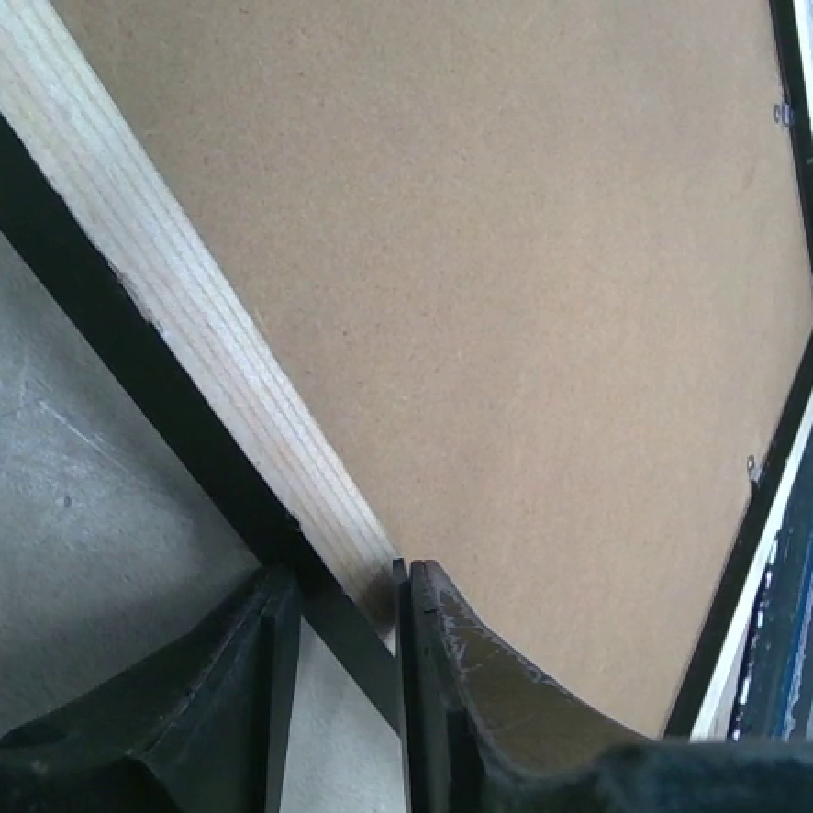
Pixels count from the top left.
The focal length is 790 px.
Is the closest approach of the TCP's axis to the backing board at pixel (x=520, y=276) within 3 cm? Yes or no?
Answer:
no
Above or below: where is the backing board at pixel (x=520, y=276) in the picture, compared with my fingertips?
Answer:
above
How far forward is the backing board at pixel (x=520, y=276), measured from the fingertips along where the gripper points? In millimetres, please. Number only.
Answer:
81
